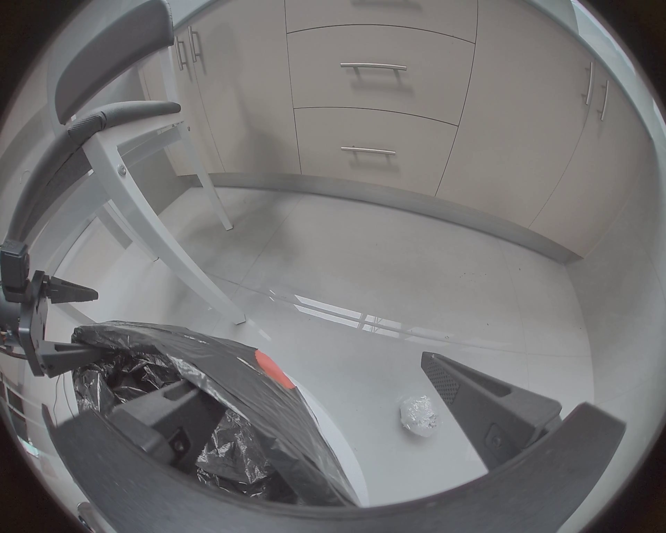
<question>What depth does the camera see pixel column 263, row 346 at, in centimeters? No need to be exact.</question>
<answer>36 centimeters</answer>
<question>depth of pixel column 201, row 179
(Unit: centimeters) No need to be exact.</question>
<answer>41 centimeters</answer>
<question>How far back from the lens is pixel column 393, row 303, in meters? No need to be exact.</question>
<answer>0.41 meters</answer>
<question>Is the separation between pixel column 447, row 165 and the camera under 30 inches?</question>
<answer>Yes</answer>
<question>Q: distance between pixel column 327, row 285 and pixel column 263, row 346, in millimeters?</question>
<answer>208 millimeters</answer>
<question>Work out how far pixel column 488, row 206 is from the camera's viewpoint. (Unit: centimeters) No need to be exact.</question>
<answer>44 centimeters</answer>
